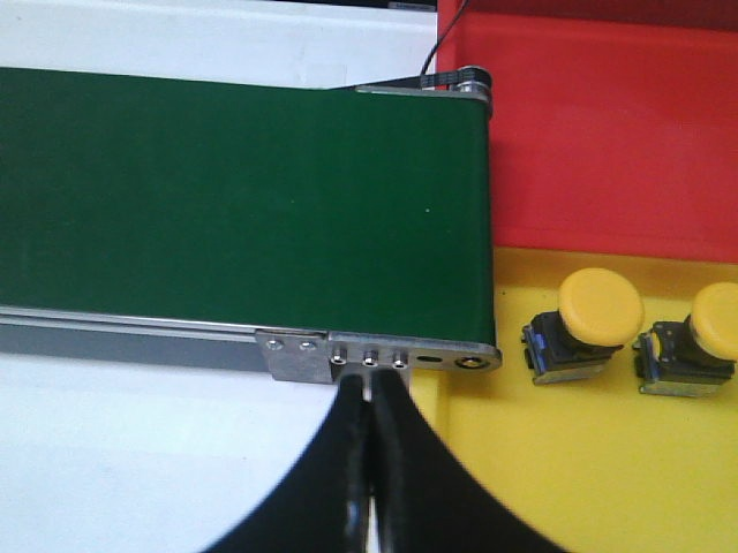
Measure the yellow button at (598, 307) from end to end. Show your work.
True size ≈ 3.7 cm
Edge pixels: (559, 307), (642, 307)
Apparent size = 642 − 559 = 83 px
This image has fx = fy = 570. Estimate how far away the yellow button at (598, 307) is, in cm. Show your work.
Depth = focal length × true size / apparent size = 570 × 3.7 / 83 = 25.4 cm
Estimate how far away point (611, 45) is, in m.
0.449
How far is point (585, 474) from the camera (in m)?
0.295
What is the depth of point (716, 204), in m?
0.377
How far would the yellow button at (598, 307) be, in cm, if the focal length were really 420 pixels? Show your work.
Depth = focal length × true size / apparent size = 420 × 3.7 / 83 = 18.7 cm
